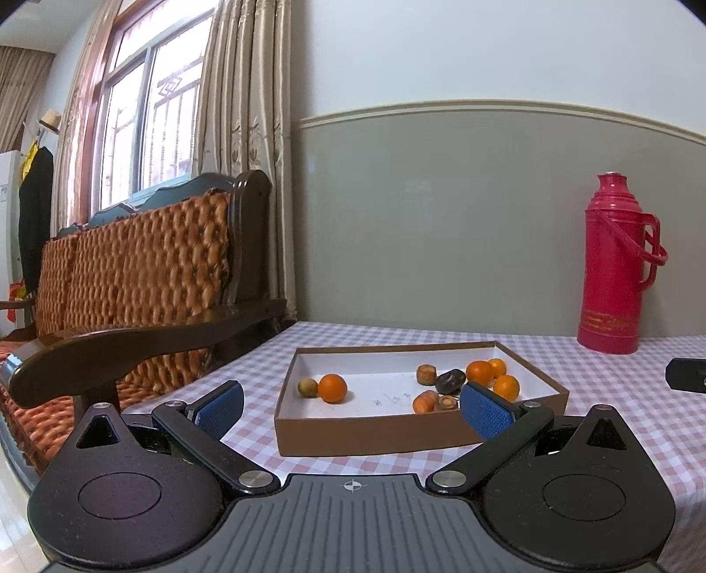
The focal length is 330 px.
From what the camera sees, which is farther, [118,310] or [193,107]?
[193,107]

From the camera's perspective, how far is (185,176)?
1.170 m

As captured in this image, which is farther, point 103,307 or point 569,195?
point 103,307

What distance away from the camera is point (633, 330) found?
0.483 metres

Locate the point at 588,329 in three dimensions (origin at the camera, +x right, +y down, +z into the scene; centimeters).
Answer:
(48.9, 5.3, 55.2)

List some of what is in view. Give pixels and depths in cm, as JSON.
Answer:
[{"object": "red thermos flask", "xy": [617, 264], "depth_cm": 47.8}, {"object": "shallow brown cardboard box", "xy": [375, 435], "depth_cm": 29.3}]

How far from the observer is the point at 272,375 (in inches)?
19.67

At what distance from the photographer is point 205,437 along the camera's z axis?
0.247 feet

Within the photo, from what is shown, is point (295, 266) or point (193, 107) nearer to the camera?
point (295, 266)

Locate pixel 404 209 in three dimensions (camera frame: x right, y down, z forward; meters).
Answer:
(0.125, -0.222, 0.745)

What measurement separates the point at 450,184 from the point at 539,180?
0.212m

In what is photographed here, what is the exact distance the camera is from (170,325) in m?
0.458

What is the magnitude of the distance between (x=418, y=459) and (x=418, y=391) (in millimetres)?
154

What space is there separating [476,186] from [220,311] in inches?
24.52

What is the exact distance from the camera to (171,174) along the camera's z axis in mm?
1279

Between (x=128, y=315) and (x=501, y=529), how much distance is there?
102.3 centimetres

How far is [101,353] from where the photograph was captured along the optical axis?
1.105ft

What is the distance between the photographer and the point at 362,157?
0.756 meters
